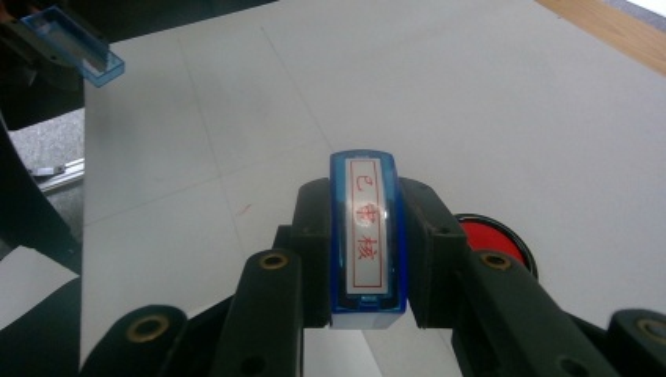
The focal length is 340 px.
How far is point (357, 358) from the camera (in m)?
0.19
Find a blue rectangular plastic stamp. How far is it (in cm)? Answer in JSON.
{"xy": [368, 278], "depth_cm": 8.7}
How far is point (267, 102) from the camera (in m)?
0.32
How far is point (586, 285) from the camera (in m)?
0.20
